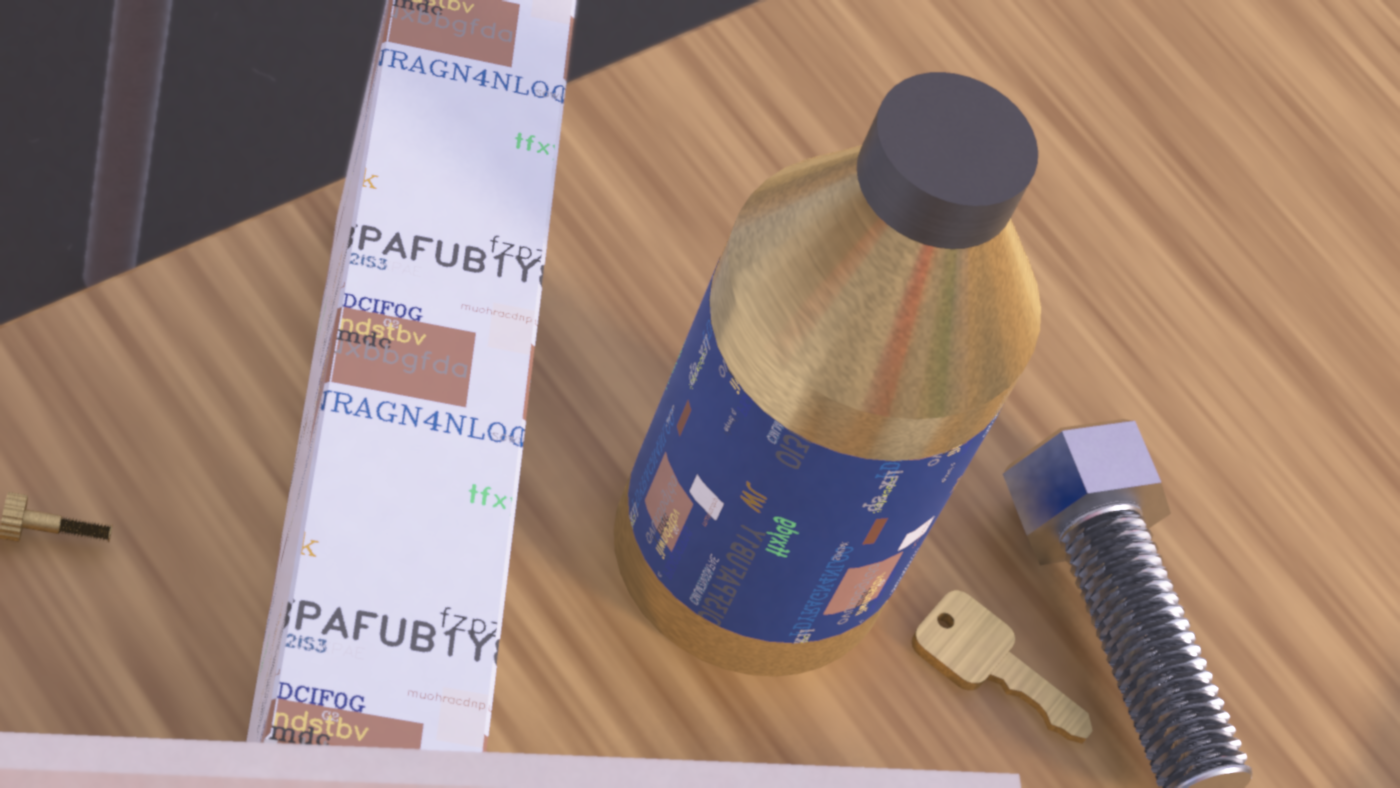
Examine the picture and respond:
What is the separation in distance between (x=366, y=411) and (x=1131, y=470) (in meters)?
0.188

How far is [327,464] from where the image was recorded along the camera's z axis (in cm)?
51.6

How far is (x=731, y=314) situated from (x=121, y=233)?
1.119 metres

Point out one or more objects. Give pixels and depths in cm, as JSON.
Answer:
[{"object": "bolt", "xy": [44, 522], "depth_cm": 59.0}, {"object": "bottle", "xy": [835, 383], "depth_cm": 53.4}]

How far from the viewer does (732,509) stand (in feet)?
1.882

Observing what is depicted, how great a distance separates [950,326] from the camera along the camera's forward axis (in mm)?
531

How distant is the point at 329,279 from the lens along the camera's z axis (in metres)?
0.622

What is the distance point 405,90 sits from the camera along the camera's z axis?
22.31 inches

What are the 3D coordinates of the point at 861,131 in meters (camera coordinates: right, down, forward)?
(0.039, -0.064, 0.709)

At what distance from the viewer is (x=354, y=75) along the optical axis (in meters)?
1.794

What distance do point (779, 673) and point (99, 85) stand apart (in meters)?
1.211

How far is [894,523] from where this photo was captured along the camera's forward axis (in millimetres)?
572

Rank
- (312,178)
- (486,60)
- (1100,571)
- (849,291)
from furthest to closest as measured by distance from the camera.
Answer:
1. (312,178)
2. (1100,571)
3. (486,60)
4. (849,291)

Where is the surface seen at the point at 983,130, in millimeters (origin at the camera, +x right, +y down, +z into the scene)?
(51, -47, 520)

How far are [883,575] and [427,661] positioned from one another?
0.417 ft

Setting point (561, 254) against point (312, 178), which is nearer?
point (561, 254)

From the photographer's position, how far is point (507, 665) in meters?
0.605

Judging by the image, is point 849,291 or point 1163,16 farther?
point 1163,16
